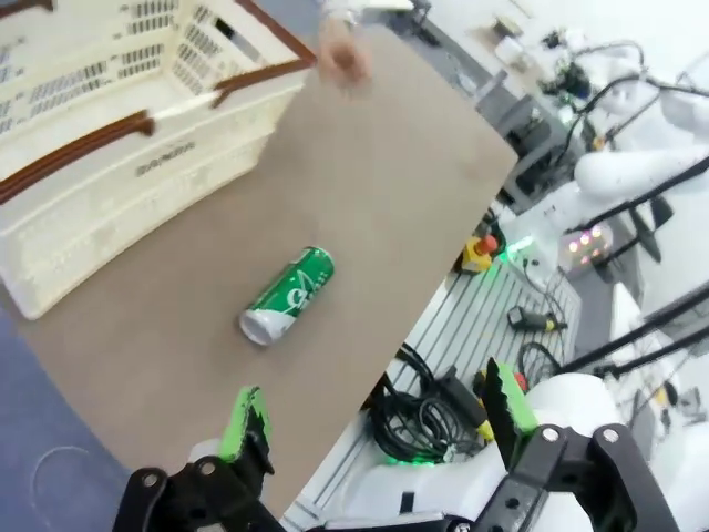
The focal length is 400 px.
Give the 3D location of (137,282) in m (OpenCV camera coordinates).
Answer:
(-0.246, 0.010, 0.408)

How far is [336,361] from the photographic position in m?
0.495

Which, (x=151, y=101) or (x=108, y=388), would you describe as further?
(x=151, y=101)

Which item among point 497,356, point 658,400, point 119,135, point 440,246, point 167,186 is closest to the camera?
point 119,135

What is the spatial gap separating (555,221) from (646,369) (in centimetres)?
61.3

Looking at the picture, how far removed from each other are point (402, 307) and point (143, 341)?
0.362m

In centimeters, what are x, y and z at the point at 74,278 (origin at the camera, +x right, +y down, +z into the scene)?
(-29.5, 0.6, 35.0)

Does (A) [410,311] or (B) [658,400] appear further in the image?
(B) [658,400]

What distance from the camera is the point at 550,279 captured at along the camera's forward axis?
108.3 cm

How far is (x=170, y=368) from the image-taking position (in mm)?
387

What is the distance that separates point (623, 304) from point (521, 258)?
0.485 m

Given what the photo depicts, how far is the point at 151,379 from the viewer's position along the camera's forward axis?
37.0 centimetres

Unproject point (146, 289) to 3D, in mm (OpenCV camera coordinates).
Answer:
(-236, 19, 410)

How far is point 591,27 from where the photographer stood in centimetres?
298.1

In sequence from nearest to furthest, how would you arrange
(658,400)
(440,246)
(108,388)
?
(108,388), (440,246), (658,400)

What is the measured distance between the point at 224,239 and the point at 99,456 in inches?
41.68

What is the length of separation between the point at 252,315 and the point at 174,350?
0.095 metres

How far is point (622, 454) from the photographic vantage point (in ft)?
0.250

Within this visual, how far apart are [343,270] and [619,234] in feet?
12.508

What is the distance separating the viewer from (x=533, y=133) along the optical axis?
2577 millimetres

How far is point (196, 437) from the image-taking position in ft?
1.208

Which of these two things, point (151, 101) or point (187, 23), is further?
point (151, 101)

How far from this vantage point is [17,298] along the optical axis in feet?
0.944
